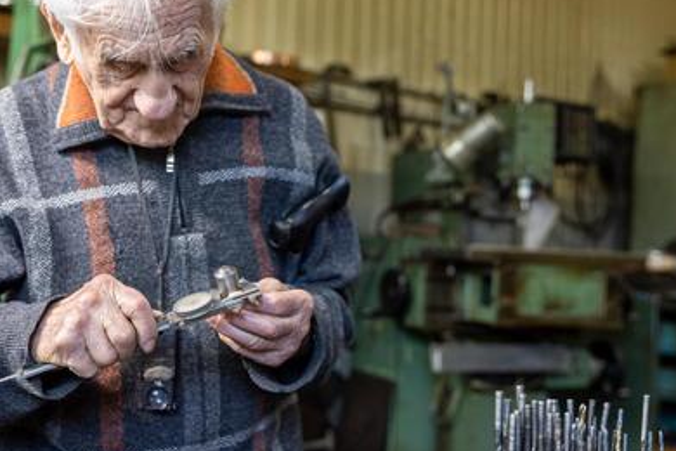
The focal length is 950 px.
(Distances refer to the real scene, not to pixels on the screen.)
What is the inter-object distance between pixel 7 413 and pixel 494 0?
4.09 m

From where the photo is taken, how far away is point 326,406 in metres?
3.08

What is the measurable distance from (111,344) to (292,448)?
375 millimetres

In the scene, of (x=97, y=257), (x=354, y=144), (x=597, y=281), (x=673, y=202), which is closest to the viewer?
(x=97, y=257)

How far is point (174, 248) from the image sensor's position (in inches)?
41.8

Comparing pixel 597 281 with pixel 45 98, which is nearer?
pixel 45 98

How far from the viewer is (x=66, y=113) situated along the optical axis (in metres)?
1.06

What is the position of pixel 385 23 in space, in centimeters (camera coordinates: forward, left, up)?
(411, -21, 88)

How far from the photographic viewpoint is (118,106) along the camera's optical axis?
1020 mm

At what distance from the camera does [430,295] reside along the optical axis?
306 centimetres

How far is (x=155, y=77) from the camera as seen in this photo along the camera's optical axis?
3.26 ft

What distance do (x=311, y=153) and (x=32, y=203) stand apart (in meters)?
0.36

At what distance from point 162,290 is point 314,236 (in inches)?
9.0

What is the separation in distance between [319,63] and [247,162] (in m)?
2.76

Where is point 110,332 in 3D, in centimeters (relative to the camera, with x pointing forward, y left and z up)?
(87, 21, -10)

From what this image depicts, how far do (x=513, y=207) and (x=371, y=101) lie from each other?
2.61 ft

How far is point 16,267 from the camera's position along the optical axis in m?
1.01

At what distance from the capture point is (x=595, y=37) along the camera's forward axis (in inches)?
209

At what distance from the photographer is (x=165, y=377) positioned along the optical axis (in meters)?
1.03

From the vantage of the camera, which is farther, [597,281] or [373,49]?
[373,49]

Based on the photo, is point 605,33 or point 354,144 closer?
point 354,144

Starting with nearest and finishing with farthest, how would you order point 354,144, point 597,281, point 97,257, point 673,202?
point 97,257
point 597,281
point 354,144
point 673,202

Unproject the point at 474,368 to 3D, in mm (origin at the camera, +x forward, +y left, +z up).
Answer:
(3035, -433, -455)
